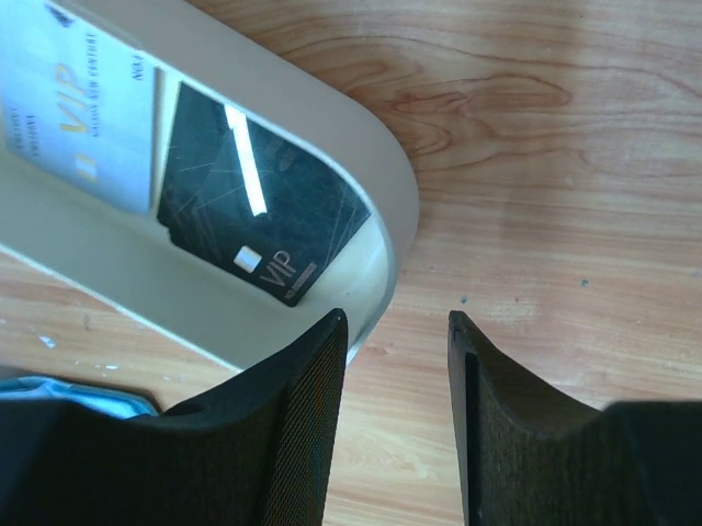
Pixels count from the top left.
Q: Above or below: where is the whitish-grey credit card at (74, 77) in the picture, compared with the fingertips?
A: Above.
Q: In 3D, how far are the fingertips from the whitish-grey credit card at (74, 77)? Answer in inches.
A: 5.5 inches.
